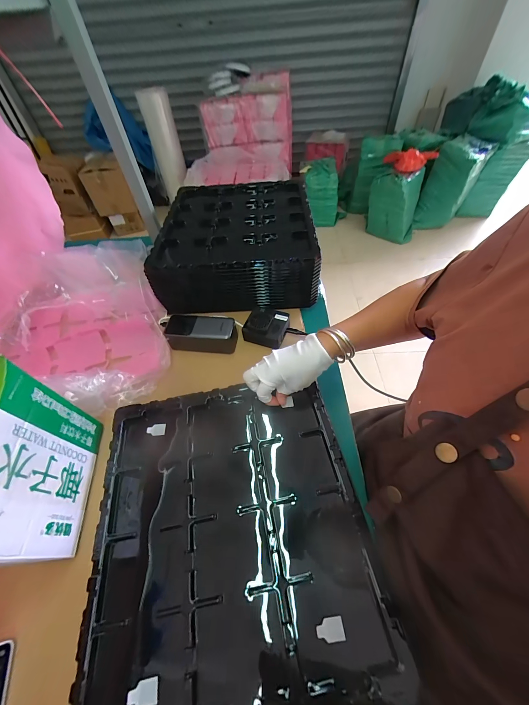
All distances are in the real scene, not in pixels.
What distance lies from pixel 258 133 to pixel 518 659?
8.831 ft

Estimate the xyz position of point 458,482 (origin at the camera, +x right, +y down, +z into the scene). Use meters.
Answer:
(0.161, 0.108, 0.222)

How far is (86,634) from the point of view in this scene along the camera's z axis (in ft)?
0.94

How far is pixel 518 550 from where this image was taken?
17.9 centimetres

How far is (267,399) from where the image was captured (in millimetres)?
417

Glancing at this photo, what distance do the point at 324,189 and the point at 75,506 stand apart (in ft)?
7.64

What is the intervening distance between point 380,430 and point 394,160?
249.7cm

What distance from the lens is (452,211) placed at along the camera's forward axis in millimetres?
2083

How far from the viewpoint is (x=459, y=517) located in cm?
21.8

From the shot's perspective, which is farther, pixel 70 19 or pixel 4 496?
pixel 70 19

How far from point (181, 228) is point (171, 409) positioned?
39.9cm

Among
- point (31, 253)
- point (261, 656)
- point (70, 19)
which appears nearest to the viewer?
point (261, 656)

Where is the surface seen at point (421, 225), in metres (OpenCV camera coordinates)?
(1.246, -1.004, 2.116)

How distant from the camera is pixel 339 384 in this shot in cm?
45.4

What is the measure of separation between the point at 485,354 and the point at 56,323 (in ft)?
2.37

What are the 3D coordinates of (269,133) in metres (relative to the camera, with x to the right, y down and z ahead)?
(0.040, -1.682, 2.048)

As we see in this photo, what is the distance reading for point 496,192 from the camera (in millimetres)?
2059

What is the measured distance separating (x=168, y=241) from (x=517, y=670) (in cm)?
69.5

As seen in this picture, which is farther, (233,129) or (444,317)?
(233,129)

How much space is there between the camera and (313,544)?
0.66m

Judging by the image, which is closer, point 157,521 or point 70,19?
point 157,521

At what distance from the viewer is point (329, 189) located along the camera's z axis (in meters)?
2.06

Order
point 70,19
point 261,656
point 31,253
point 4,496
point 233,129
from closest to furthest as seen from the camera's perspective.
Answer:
point 4,496, point 261,656, point 70,19, point 31,253, point 233,129
